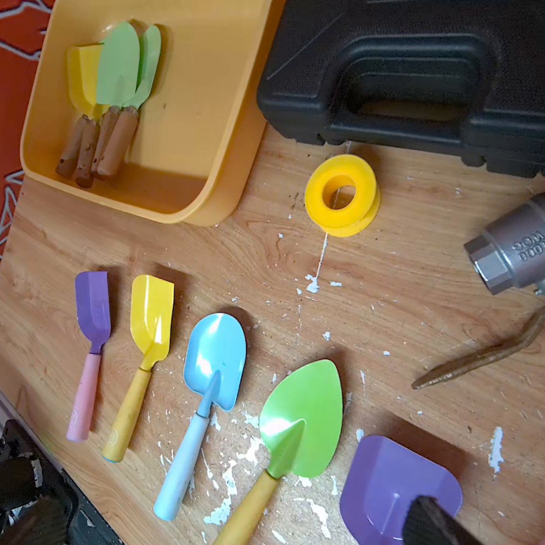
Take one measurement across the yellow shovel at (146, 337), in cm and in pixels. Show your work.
Physical size ≈ 18.3 cm
Edges: (127, 445), (157, 278)
Size in the image = √((157 − 127)² + (445 − 278)²) = 170 px
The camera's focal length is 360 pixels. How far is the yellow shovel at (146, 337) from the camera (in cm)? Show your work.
Distance from the camera = focal length × physical size / size in the image = 360 × 18.3 / 170 = 38.8 cm
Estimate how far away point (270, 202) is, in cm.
36.0
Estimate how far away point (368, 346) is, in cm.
29.9
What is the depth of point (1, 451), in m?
0.574
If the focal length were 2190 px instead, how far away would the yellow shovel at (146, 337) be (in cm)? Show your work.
Distance from the camera = focal length × physical size / size in the image = 2190 × 18.3 / 170 = 235.7 cm
